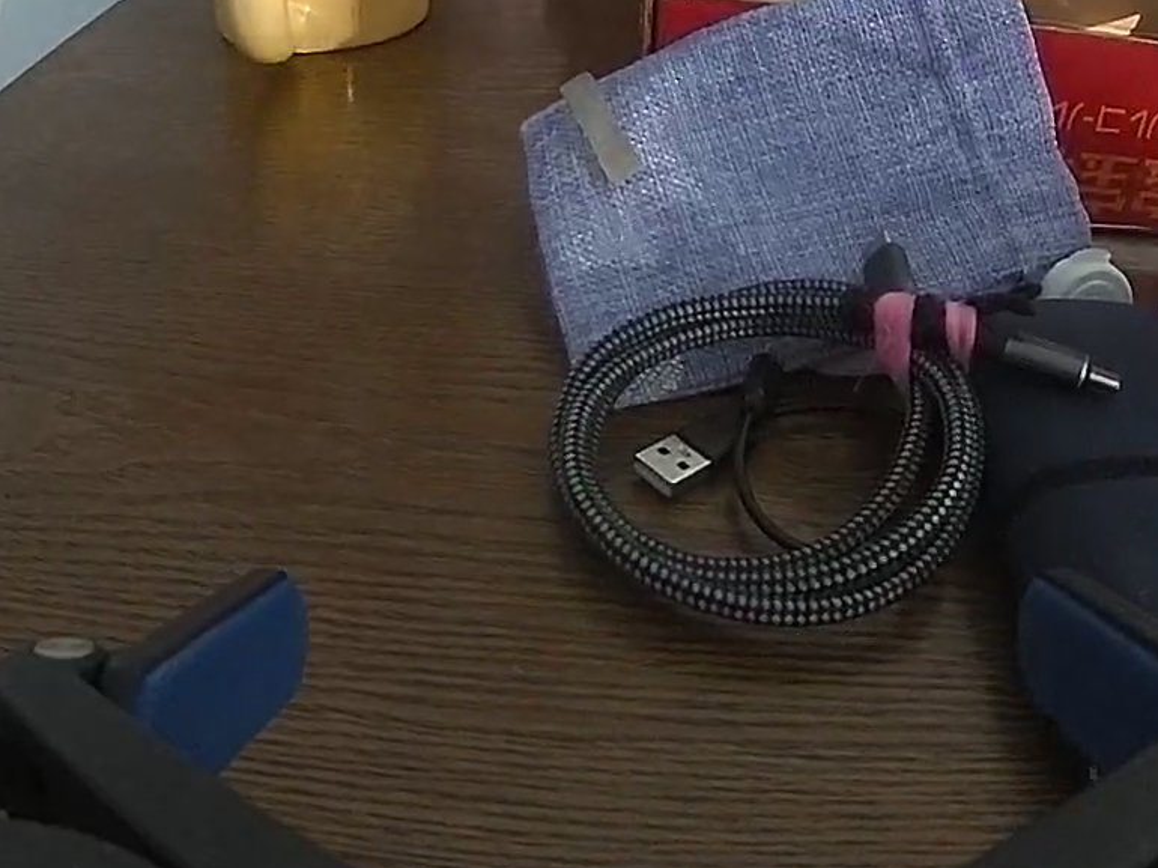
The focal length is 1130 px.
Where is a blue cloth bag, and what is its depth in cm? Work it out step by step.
Pixel: (802, 130)
Edge pixels: (538, 230), (1049, 104)
Span in the image = √((1049 − 538)² + (230 − 104)²) = 526 px
Physical span ≈ 14.0 cm
Depth = focal length × physical span ÷ span in the image = 1130 × 14.0 ÷ 526 = 30.1 cm
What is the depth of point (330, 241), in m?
0.32
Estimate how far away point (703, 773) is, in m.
0.18
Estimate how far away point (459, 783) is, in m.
0.17
